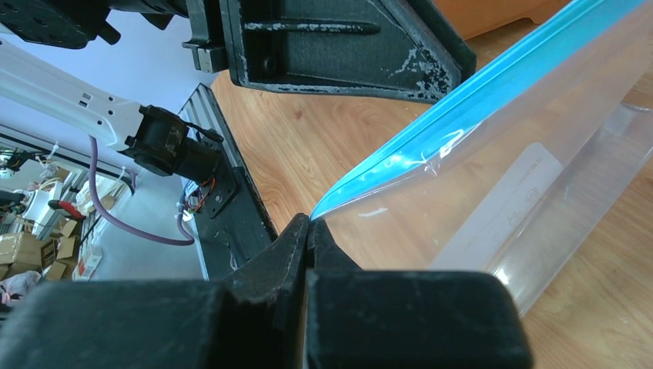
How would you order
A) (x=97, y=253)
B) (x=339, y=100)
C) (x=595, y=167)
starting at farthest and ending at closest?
(x=97, y=253) > (x=339, y=100) > (x=595, y=167)

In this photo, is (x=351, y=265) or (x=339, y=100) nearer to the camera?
(x=351, y=265)

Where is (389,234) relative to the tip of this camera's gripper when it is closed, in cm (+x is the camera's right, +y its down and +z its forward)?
(6.7, 3.0, 15.7)

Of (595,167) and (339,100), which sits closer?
(595,167)

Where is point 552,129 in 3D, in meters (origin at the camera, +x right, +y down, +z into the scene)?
(0.174, -0.040, 0.248)

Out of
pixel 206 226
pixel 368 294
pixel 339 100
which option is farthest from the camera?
pixel 206 226

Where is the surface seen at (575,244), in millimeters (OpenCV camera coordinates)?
(165, 40, 214)

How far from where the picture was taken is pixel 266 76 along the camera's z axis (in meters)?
0.137

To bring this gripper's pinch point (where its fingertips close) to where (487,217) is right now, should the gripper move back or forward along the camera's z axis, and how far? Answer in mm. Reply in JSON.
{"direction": "forward", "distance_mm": 106}

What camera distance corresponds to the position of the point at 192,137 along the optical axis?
64.5 cm

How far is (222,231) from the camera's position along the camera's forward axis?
48.4 cm

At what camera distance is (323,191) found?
0.382m

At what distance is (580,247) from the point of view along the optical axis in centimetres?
21.2

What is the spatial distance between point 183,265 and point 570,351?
1.612 feet

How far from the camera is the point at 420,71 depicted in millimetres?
117

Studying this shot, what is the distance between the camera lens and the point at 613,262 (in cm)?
19.9

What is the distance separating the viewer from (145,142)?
45.2 centimetres

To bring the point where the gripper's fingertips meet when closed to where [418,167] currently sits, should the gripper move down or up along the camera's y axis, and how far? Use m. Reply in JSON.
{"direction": "up", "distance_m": 0.023}

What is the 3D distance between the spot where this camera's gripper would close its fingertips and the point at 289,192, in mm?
273

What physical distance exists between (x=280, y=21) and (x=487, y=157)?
0.215m

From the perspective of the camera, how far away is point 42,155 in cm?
69.9

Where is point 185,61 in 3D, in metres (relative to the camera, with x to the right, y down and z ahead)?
(-0.309, -0.273, 0.741)

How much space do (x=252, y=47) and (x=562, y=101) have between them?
245 mm

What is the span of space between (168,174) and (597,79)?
0.504m

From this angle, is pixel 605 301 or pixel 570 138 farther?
pixel 570 138

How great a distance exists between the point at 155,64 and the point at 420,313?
0.826m

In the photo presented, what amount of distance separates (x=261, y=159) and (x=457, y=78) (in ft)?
1.315
